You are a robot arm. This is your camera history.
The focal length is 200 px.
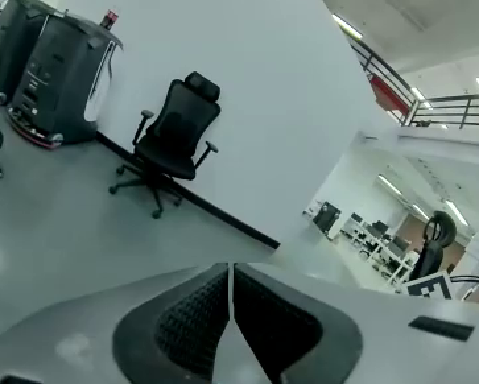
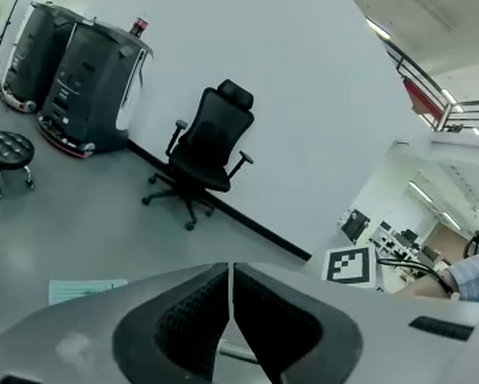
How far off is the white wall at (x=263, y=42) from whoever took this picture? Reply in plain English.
Roughly 5.1 ft.
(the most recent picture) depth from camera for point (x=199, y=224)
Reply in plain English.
Around 5.5 ft.
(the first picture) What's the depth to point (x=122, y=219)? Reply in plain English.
About 4.1 ft.
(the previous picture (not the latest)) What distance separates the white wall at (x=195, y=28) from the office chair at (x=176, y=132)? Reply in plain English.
3.5 ft
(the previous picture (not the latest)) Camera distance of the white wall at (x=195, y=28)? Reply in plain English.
About 5.0 ft from the camera.
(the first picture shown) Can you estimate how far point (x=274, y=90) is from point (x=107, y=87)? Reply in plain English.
My estimate is 5.4 ft.
